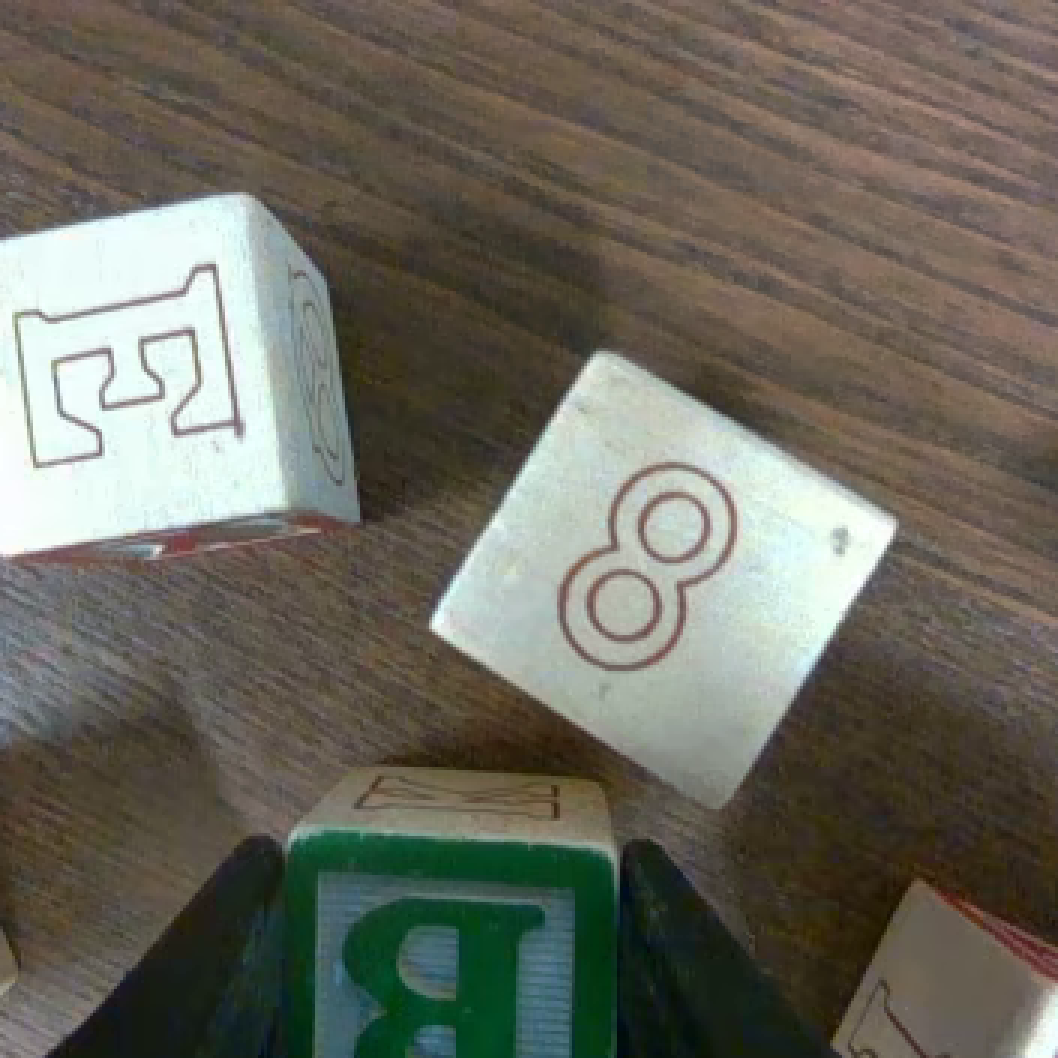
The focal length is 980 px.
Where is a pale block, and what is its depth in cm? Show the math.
Pixel: (672, 558)
Edges: (515, 485), (810, 668)
Apparent span = √((810 - 515)² + (668 - 485)²) = 347 px
True span ≈ 3.0 cm
Distance = focal length × true span / apparent span = 980 × 3.0 / 347 = 8.5 cm
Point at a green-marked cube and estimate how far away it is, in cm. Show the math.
Pixel: (451, 864)
Edges: (292, 923), (615, 923)
Apparent span = 615 - 292 = 323 px
True span ≈ 2.8 cm
Distance = focal length × true span / apparent span = 980 × 2.8 / 323 = 8.5 cm
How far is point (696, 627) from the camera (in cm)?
8.5
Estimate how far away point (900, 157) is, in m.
0.115
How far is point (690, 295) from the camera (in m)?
0.117
